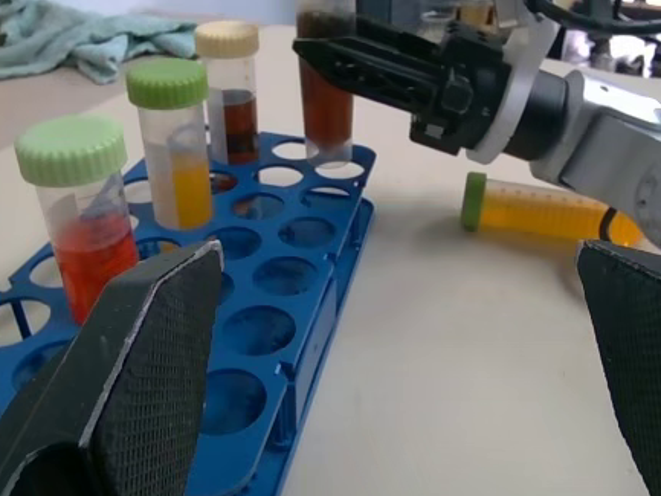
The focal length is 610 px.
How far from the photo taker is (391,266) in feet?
1.11

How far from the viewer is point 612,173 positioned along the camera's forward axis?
0.30 m

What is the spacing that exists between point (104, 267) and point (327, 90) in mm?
159

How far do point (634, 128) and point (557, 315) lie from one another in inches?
3.95

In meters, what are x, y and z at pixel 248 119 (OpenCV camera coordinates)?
(-0.047, -0.073, 0.336)

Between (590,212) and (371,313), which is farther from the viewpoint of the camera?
(590,212)

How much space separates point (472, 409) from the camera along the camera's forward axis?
254 mm

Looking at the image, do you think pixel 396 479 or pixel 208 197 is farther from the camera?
pixel 208 197

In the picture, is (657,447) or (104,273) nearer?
(657,447)

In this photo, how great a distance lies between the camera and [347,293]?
0.32 meters

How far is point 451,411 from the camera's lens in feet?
0.83

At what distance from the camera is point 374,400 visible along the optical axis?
259 millimetres

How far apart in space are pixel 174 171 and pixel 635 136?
224mm

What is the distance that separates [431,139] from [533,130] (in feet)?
0.17

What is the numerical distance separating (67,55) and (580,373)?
59.3 cm

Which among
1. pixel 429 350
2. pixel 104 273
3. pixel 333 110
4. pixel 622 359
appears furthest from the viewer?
pixel 333 110

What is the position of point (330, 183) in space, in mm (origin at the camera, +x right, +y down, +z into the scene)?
(0, -35, 325)

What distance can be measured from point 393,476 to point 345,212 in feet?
0.42

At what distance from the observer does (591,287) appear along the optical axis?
3.82 inches

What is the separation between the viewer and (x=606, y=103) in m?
0.30

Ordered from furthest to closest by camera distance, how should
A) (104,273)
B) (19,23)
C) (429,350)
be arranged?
(19,23)
(429,350)
(104,273)

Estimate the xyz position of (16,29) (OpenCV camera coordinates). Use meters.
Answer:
(-0.327, -0.227, 0.609)

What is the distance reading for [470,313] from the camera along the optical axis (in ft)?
1.00
